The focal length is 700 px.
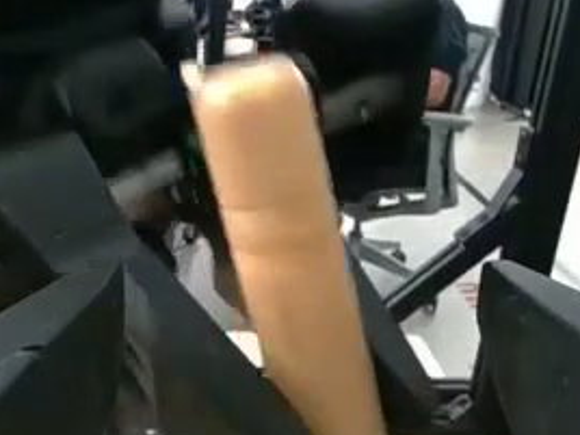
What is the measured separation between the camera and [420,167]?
0.735 ft

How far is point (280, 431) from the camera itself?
0.382 feet

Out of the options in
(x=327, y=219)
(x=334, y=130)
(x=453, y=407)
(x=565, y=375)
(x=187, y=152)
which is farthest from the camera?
(x=453, y=407)

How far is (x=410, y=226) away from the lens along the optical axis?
3.251 metres

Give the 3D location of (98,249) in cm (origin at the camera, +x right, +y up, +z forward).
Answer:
(-3.6, -0.6, 13.0)

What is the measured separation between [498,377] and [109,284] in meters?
0.057

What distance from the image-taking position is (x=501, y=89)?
5.545 meters

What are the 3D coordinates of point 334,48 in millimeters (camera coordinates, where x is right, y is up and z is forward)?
(11, 43, 179)

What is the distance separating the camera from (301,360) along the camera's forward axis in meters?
0.112

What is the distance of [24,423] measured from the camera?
0.222 ft

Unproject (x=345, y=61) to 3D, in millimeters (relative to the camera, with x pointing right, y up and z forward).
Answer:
(14, 40, 181)

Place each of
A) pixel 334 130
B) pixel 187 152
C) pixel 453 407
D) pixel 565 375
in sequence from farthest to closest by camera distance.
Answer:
pixel 453 407 > pixel 334 130 > pixel 187 152 > pixel 565 375

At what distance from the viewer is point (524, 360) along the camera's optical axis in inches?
3.79

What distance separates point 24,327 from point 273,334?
0.043 meters

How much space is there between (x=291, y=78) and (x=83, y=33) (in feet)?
0.253

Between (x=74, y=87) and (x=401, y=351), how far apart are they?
88mm

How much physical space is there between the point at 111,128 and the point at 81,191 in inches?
1.00

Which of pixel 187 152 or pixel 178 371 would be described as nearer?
pixel 178 371

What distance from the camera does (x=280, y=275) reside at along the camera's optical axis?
10.8 centimetres

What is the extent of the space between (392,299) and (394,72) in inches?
16.90

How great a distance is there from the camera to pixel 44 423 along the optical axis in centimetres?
7.2

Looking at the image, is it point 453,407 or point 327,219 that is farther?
point 453,407

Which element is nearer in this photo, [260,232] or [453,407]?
[260,232]
